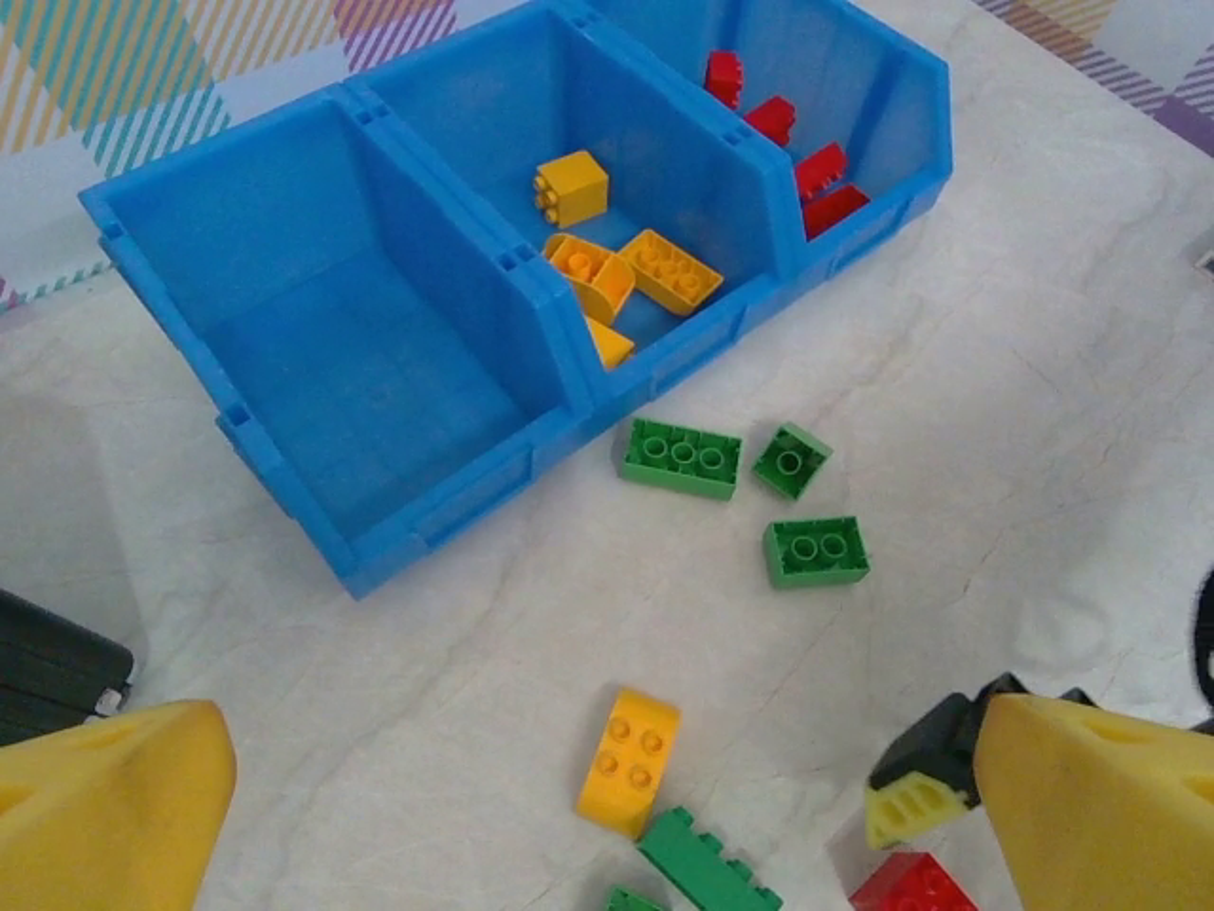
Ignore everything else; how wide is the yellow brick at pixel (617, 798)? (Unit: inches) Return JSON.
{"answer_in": 1.2}
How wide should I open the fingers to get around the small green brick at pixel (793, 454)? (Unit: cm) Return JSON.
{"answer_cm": 3.1}
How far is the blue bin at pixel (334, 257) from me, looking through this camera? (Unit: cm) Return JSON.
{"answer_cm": 49.1}
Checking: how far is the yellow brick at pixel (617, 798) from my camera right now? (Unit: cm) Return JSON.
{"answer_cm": 33.4}
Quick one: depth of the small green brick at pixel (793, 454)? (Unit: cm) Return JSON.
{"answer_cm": 42.0}
